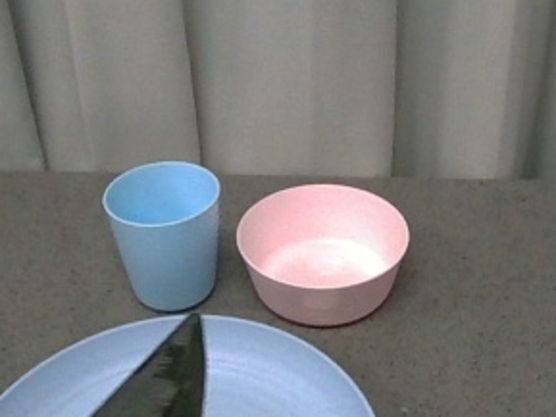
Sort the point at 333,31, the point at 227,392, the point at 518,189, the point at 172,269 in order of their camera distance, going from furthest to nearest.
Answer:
the point at 518,189, the point at 333,31, the point at 172,269, the point at 227,392

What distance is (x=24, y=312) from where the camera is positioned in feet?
1.799

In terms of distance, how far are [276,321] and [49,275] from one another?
0.178 metres

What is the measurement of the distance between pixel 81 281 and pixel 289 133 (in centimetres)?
21.5

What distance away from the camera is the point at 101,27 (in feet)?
1.991

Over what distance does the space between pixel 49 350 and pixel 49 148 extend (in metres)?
0.249

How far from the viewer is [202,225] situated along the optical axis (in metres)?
0.503

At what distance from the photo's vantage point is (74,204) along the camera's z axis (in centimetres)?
65.5

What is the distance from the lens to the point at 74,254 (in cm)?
59.8

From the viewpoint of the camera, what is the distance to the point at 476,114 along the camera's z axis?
2.120 feet

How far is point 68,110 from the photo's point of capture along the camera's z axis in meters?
0.681

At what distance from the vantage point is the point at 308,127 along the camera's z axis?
2.158ft

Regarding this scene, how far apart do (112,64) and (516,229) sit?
1.160 feet

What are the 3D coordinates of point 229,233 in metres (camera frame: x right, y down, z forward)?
(-0.038, 0.019, 0.615)

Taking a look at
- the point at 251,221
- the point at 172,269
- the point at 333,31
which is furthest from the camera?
the point at 333,31

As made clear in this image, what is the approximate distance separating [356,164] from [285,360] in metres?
0.255

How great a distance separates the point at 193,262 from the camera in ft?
1.694

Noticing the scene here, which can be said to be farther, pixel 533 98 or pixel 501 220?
pixel 533 98

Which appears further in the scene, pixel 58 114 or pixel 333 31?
pixel 58 114

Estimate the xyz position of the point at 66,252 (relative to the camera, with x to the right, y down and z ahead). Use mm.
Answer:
(-162, 33, 601)

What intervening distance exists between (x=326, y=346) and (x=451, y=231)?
16.2 cm

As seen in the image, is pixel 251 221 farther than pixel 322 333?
Yes

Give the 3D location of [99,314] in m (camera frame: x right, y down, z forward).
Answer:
(-0.123, 0.073, 0.543)
